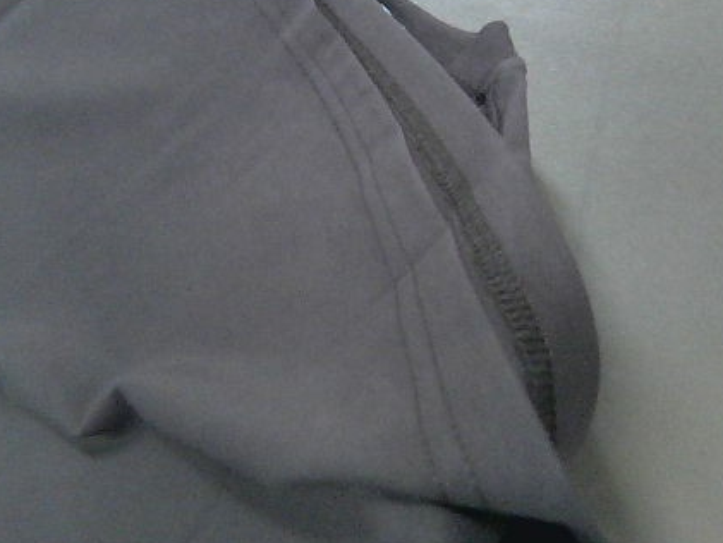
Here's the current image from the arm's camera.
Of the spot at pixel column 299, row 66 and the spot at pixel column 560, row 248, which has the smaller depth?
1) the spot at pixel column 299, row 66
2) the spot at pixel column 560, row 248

2

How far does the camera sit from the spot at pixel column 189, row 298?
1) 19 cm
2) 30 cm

2

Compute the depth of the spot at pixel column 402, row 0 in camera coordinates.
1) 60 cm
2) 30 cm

2

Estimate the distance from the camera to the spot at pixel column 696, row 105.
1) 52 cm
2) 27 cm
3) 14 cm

2

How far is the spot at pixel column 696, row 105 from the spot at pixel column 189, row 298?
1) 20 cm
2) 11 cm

1

